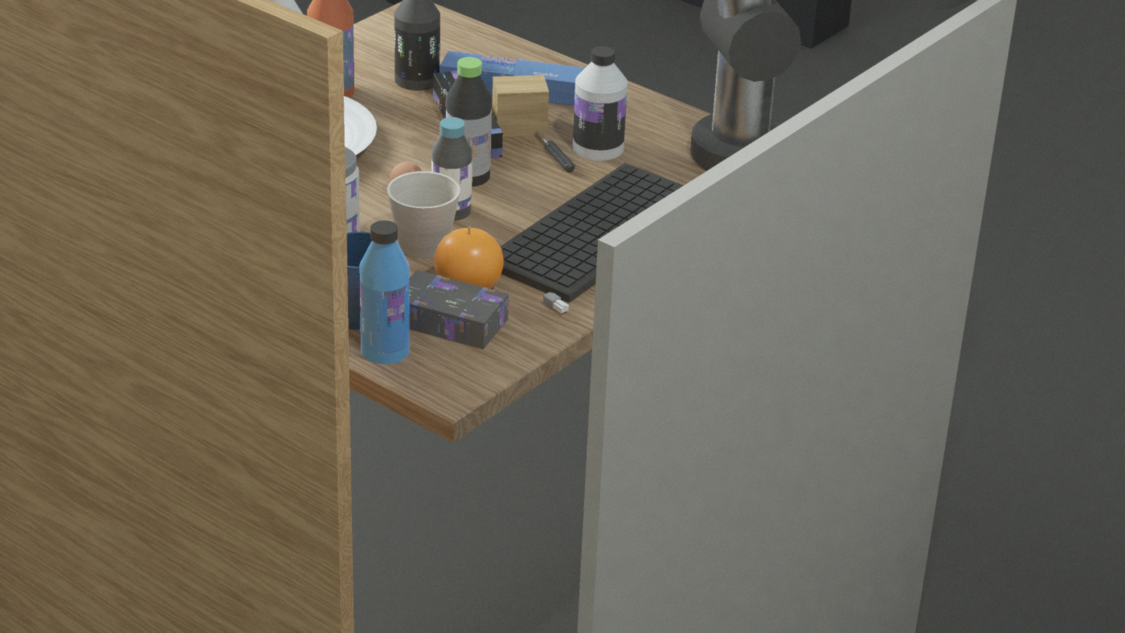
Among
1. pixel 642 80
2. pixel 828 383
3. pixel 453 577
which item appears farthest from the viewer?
pixel 642 80

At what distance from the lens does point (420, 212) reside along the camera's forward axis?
2709 mm

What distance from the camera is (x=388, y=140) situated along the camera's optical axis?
2.999m

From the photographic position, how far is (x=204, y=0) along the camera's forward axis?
214.2 cm

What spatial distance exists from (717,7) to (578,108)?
22.5 cm

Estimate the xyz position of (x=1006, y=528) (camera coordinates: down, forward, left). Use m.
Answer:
(0.333, 3.567, -0.695)

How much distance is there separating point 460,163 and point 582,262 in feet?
0.656

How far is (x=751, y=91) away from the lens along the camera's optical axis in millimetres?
2906

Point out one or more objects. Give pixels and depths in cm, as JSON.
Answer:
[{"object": "bottle", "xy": [599, 108], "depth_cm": 293.3}]

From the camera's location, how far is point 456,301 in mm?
2615

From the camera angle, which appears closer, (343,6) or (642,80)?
(343,6)

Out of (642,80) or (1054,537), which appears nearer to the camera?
(1054,537)

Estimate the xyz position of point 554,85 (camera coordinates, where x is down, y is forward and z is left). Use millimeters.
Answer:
(-313, 3087, 11)

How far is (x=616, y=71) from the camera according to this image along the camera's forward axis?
2933mm

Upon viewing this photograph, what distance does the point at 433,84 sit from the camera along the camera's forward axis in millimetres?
3091

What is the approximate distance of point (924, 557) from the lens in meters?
3.190

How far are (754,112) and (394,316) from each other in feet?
2.092

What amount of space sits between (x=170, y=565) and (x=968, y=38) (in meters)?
1.106
